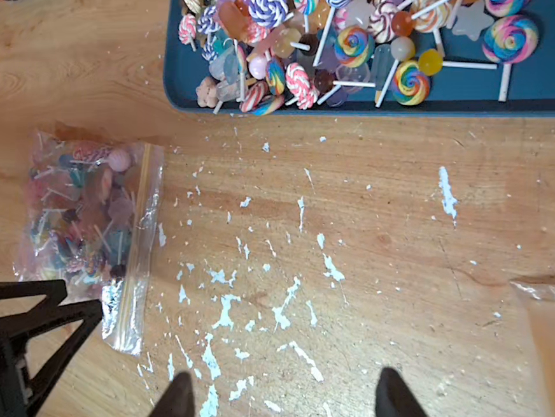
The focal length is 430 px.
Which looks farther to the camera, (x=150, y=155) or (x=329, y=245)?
(x=150, y=155)

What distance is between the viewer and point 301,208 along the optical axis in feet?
1.028

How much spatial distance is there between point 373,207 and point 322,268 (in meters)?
0.055

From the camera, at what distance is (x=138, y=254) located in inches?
16.48

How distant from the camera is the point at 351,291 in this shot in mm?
290

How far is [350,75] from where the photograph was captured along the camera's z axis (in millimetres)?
277

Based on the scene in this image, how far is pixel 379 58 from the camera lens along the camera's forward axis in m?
0.268

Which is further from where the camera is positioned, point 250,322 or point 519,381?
point 250,322

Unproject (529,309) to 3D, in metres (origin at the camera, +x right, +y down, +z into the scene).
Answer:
(0.131, 0.047, 0.227)

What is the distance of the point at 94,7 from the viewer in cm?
47.5

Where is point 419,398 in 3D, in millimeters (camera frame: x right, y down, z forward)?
(84, 102, 266)

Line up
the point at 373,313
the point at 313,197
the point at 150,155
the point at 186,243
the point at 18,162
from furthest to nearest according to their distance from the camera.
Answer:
the point at 18,162 → the point at 150,155 → the point at 186,243 → the point at 313,197 → the point at 373,313

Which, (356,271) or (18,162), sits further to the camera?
(18,162)

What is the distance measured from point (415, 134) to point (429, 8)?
2.76 inches

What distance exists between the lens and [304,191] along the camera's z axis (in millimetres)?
311

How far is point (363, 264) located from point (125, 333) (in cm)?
25.8

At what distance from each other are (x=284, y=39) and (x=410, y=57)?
3.38 inches

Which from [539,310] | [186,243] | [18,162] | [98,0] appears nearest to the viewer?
[539,310]

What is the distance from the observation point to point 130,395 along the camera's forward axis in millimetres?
424

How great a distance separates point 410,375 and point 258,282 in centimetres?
12.3

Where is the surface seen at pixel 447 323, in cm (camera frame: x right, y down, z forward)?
(9.8, 6.0, 25.4)

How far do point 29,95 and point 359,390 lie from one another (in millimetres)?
527

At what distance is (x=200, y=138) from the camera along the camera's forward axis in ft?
1.227
